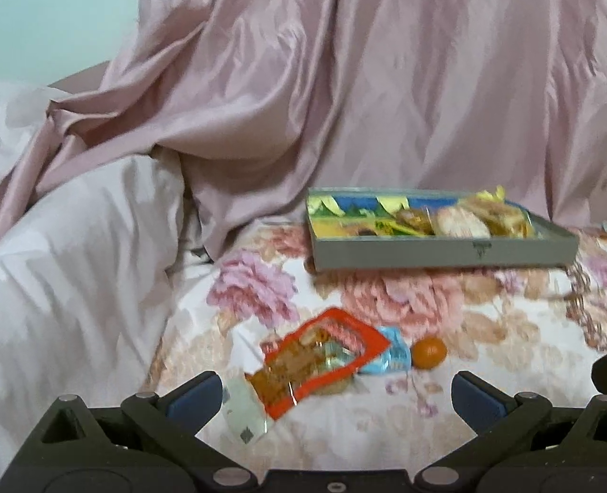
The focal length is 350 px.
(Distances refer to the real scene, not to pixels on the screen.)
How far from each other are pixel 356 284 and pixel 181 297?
213mm

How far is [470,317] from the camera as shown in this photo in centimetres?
38.0

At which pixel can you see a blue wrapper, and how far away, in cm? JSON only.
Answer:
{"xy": [388, 355], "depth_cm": 31.9}

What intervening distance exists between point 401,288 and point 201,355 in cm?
23.2

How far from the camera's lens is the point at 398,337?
0.355 metres

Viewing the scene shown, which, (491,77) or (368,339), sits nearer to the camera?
(368,339)

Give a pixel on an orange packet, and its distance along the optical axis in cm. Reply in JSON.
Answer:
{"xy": [318, 360], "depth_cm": 29.4}

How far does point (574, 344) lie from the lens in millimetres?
323

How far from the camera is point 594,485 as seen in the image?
36 millimetres

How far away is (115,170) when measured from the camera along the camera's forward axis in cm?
31.7

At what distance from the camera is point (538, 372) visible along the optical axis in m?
0.296

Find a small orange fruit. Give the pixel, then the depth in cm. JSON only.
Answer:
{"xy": [429, 353], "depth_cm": 31.6}

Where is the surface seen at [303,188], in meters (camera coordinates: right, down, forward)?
(-0.002, -0.099, 0.598)

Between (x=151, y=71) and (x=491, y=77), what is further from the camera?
(x=491, y=77)

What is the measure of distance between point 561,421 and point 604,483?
3.6 cm

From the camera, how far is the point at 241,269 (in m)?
0.403

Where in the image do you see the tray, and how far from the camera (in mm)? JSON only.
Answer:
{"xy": [442, 249], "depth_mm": 350}

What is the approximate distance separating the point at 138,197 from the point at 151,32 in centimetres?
28.0

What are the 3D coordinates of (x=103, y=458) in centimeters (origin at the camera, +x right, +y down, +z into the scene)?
(-4.1, 4.0, 5.3)

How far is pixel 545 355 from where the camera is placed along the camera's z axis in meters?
0.316

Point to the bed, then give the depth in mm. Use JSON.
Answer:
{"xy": [498, 341], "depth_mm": 343}

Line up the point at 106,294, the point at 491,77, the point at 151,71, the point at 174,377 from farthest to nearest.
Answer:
1. the point at 491,77
2. the point at 151,71
3. the point at 174,377
4. the point at 106,294

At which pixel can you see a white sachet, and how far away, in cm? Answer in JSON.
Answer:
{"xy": [244, 412], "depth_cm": 27.4}
